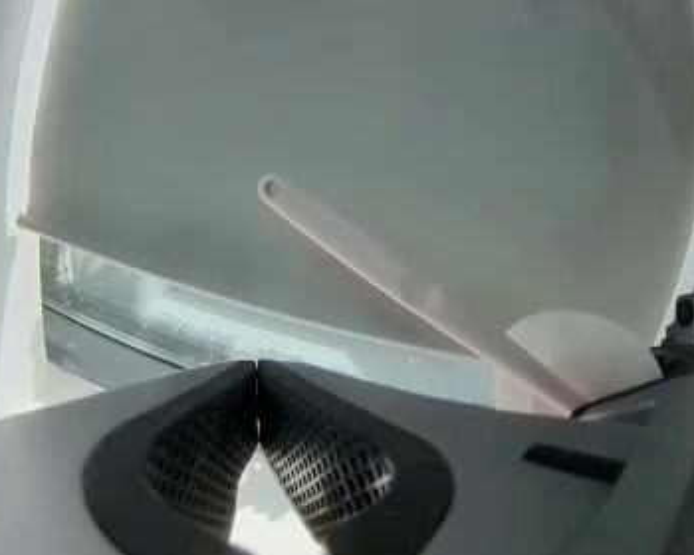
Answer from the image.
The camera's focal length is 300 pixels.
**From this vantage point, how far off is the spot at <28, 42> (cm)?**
Roughly 13.3 centimetres.

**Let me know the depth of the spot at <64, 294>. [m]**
Roughly 0.480 metres.

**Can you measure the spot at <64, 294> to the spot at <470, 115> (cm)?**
Roughly 78.3 centimetres.

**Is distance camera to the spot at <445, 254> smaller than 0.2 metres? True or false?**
False.

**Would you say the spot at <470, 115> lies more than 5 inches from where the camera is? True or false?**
True.

